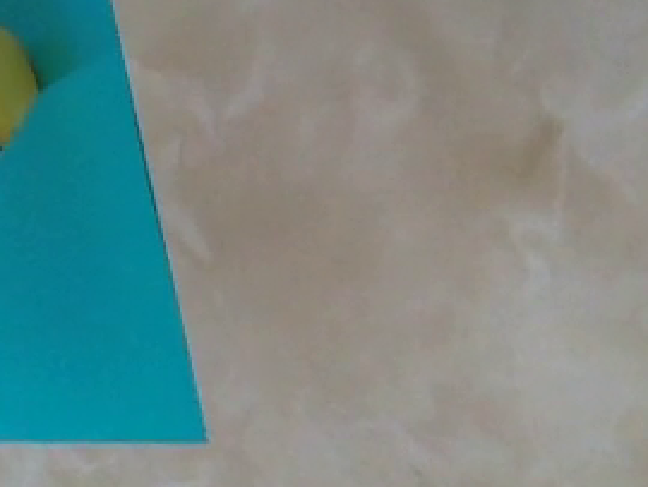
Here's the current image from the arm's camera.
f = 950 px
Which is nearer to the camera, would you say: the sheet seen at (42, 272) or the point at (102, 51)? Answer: The point at (102, 51).
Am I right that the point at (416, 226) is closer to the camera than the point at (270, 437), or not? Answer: Yep.
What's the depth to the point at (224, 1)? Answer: Roughly 17.3 centimetres.
